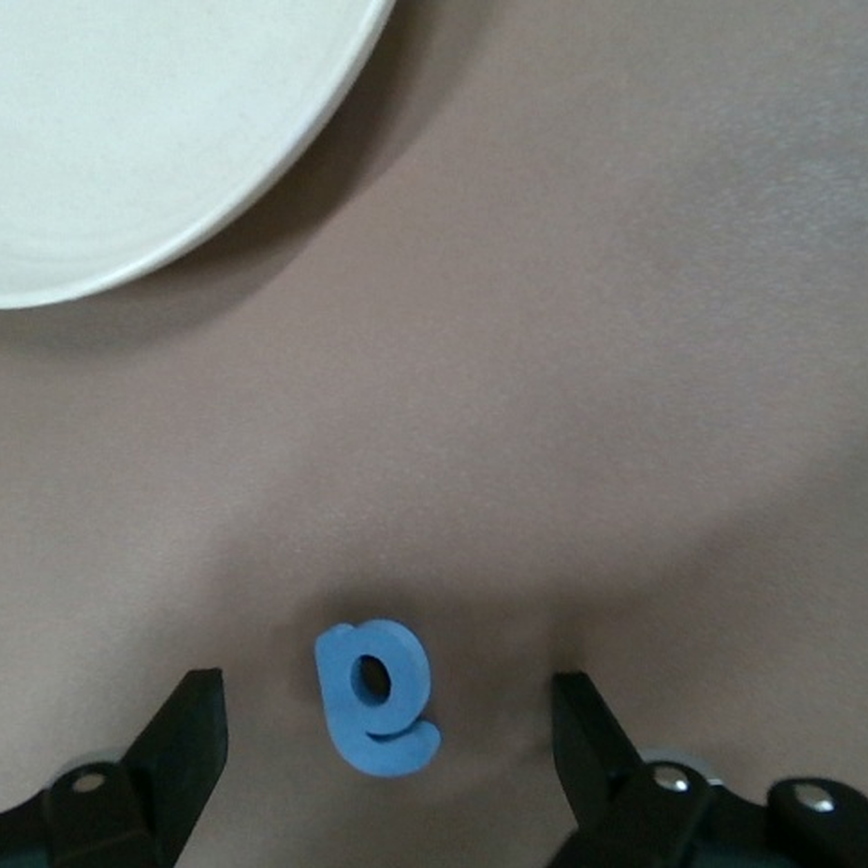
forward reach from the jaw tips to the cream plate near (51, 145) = 2.7 cm
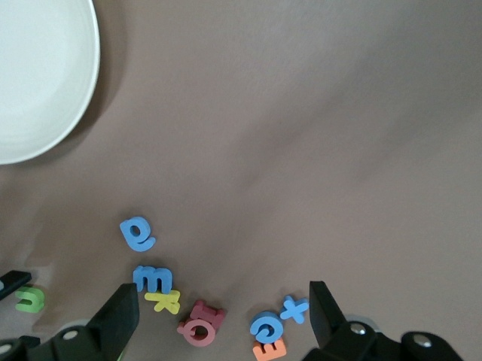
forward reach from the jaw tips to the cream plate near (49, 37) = 9.2 cm
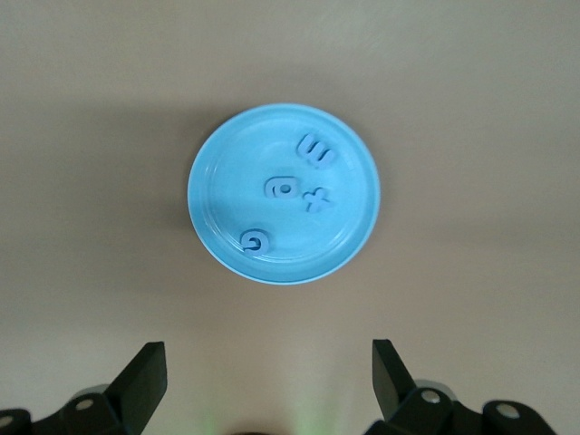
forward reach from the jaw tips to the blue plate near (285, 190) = 22.0 cm
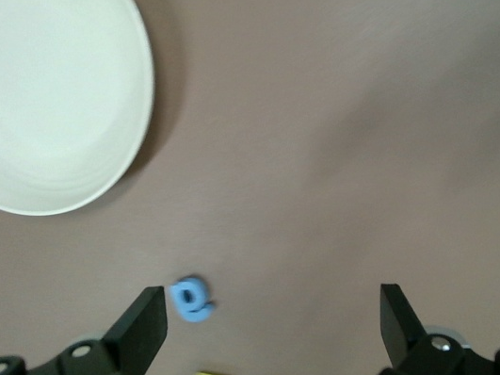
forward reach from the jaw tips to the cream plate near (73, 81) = 11.6 cm
